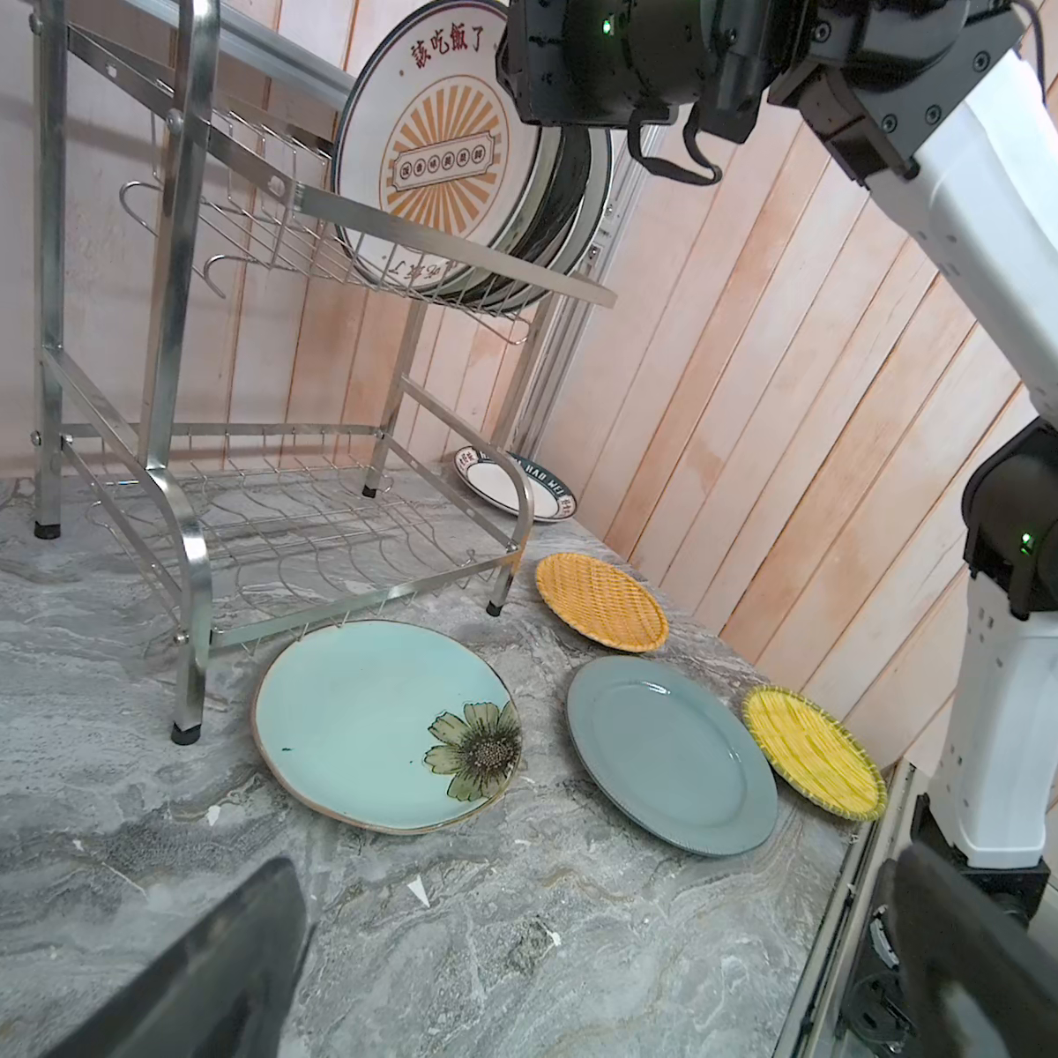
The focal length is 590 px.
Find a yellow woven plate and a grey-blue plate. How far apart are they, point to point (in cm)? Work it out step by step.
Yellow woven plate: at (598, 600), depth ≈ 74.3 cm
Grey-blue plate: at (668, 751), depth ≈ 57.2 cm
Offset across the image ≈ 13.8 cm
Depth offset = 74.3 - 57.2 = 17.1 cm
Distance = √(offset across the image² + depth offset²) = √(13.8² + 17.1²) = 22.0 cm
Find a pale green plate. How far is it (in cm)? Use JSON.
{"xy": [357, 689], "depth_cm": 46.6}
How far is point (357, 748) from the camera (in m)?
0.425
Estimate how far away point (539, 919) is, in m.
0.391
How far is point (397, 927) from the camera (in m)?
0.351
